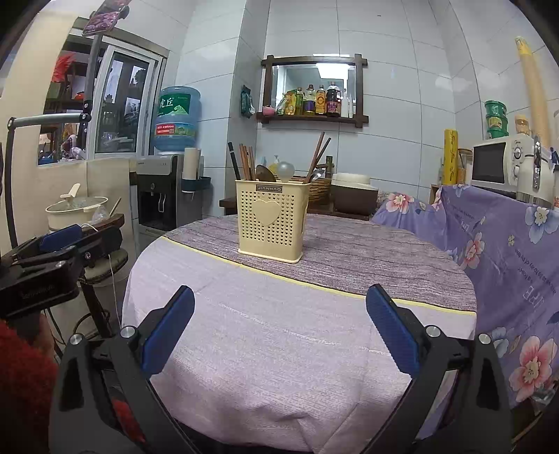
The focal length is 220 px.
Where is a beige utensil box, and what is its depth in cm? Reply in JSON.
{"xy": [272, 210], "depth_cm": 40.2}
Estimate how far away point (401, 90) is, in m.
1.09
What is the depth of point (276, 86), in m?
1.36
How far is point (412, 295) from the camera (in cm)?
28.7
